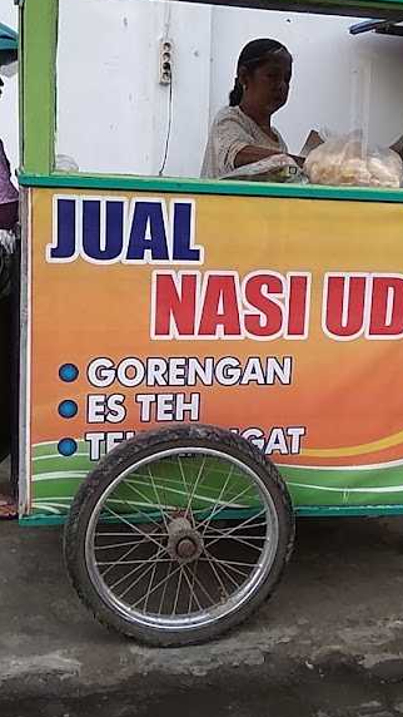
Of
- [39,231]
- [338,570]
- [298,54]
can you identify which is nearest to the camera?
[39,231]

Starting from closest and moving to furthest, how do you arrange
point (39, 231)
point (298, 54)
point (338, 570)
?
1. point (39, 231)
2. point (338, 570)
3. point (298, 54)

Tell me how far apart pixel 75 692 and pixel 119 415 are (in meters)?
0.77

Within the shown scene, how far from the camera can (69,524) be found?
105 inches

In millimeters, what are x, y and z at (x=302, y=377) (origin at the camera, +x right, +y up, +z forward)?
(308, -59, 2864)

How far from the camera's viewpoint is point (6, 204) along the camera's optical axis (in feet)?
11.5

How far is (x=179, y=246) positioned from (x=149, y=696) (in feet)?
4.12

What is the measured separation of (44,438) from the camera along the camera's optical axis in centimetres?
277

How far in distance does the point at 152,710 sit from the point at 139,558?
809 mm

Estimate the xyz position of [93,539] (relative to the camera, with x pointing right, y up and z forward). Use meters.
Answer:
(-0.31, -0.52, 2.71)

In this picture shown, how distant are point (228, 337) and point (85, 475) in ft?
1.92

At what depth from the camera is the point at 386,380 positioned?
2.93m

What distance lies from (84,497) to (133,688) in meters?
0.55

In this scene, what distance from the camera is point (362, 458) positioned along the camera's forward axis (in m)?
2.96

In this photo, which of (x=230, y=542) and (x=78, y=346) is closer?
(x=78, y=346)

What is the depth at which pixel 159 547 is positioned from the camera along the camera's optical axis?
2925mm

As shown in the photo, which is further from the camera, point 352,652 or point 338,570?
point 338,570

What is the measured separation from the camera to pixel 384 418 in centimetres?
296

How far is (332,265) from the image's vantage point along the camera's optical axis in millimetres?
2814

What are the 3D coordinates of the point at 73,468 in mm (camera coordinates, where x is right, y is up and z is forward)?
(-379, -324, 2811)

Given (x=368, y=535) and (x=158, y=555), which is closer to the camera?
(x=158, y=555)

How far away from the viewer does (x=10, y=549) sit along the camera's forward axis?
353 cm

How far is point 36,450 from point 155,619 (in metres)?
0.61
